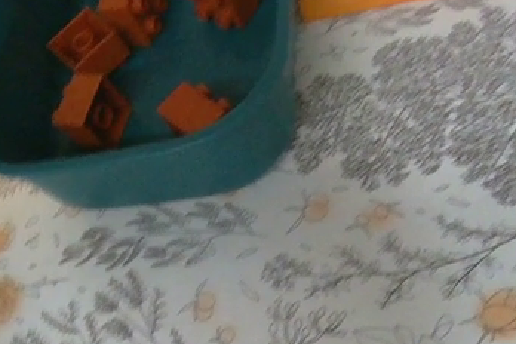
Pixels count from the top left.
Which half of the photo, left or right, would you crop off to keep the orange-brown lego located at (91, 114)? Right.
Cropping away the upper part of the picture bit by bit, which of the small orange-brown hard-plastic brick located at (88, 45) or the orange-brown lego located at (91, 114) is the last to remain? The orange-brown lego.
